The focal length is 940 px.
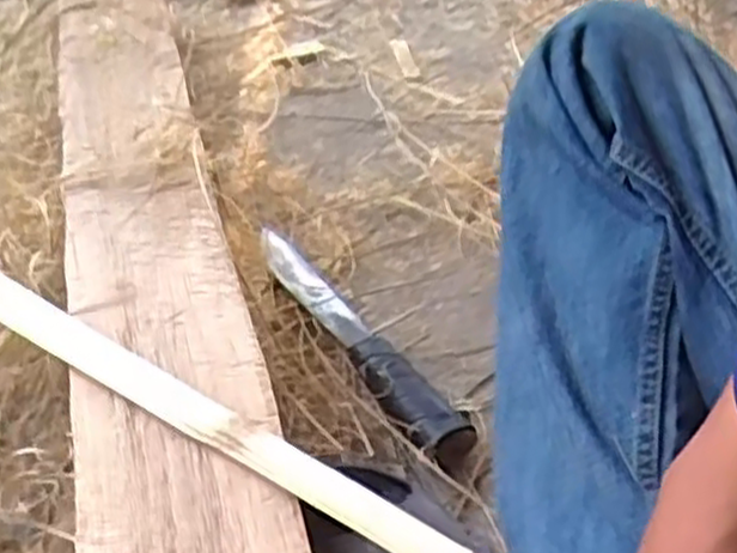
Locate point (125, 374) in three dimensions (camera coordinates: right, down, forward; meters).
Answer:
(-0.159, 0.064, 0.613)

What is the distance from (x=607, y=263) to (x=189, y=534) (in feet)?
0.91

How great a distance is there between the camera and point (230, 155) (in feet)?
2.99

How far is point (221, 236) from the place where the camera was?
2.496ft

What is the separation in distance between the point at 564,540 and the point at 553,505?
0.066 ft

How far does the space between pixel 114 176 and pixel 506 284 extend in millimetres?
404

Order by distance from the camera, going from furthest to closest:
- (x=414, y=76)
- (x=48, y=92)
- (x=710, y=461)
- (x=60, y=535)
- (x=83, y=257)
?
(x=414, y=76), (x=48, y=92), (x=83, y=257), (x=60, y=535), (x=710, y=461)

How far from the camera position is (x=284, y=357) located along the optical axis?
77.9 cm

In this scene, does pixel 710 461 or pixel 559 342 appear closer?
pixel 710 461

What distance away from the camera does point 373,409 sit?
743 millimetres

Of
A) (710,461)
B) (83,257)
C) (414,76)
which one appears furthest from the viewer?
(414,76)

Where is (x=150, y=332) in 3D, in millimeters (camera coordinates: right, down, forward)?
(-153, 39, 656)

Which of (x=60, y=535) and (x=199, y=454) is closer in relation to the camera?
(x=199, y=454)

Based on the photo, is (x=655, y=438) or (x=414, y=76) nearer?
(x=655, y=438)

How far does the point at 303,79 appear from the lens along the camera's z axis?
1.12 meters

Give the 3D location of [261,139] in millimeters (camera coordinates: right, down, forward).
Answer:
(-115, -148, 1011)

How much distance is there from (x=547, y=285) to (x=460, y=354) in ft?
0.97

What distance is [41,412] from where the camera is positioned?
2.377 feet

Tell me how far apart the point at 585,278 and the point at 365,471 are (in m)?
0.26

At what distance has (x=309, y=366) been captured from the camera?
780 millimetres

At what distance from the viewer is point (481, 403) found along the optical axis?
781 mm

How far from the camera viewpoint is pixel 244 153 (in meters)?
0.95

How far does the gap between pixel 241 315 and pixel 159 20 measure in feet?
1.61
